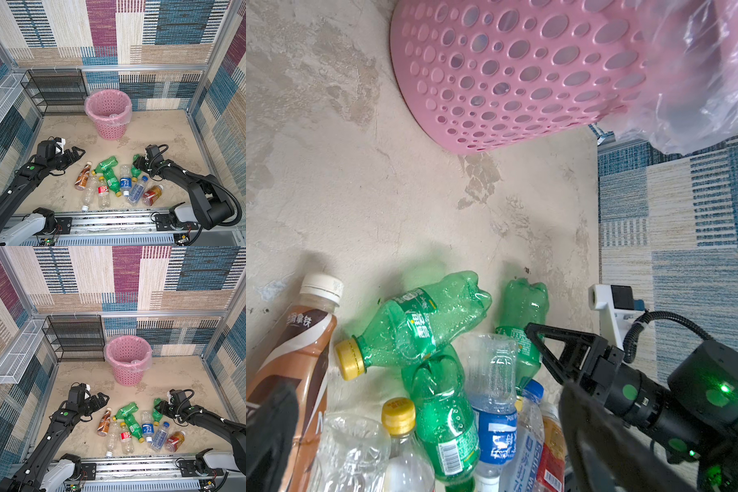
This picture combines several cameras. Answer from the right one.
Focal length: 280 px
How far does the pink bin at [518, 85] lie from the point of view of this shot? 24cm
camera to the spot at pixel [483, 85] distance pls 25cm
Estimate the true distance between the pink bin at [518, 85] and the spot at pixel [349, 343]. 25cm
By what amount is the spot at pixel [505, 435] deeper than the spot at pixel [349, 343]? 10cm
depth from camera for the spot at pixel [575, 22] 20cm
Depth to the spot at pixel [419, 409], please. 25cm
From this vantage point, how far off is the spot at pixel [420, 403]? 25cm
